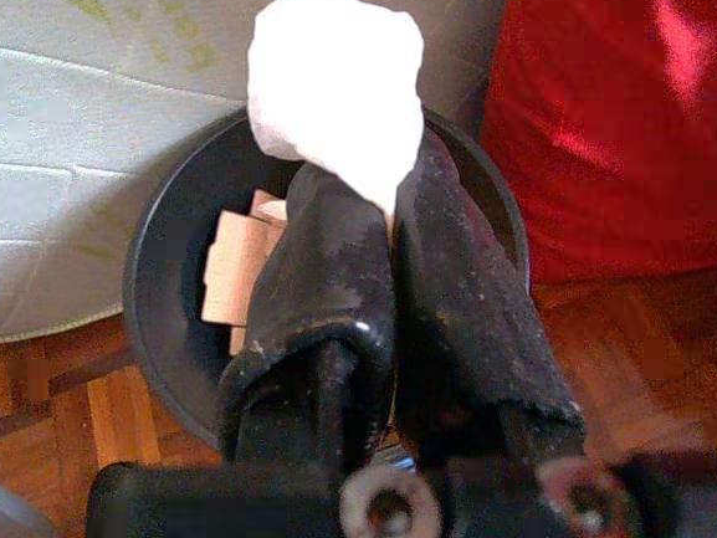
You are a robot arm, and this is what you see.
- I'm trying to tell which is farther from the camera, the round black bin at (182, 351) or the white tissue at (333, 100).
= round black bin
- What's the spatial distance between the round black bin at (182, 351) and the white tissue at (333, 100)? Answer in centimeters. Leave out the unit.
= 38.9
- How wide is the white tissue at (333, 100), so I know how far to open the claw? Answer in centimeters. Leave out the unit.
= 2.7
